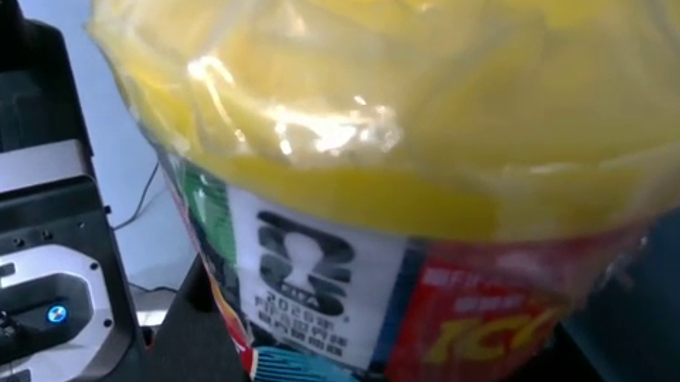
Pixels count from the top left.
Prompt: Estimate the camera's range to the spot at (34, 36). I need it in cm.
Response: roughly 53.0 cm

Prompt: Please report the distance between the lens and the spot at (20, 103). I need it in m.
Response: roughly 0.486 m

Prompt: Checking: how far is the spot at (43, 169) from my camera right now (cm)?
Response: roughly 45.3 cm

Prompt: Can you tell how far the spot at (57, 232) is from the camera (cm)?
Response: roughly 44.8 cm

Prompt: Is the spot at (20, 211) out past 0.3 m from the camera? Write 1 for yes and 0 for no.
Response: 1

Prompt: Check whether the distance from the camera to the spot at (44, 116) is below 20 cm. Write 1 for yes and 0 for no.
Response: 0

